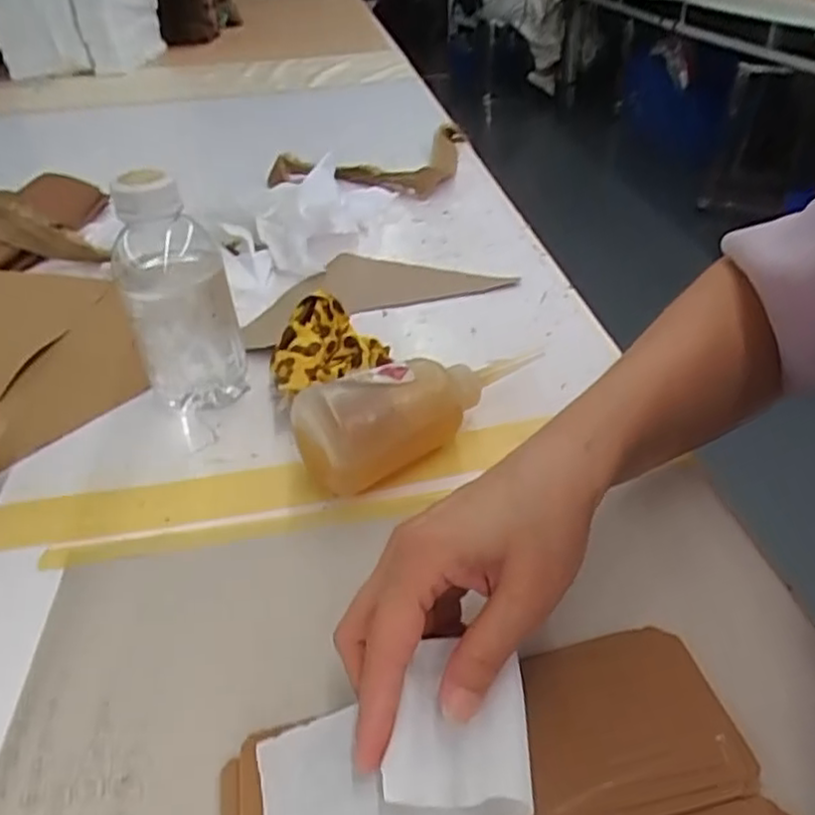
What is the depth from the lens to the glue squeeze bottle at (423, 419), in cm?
43.8
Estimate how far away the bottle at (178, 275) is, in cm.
47.0
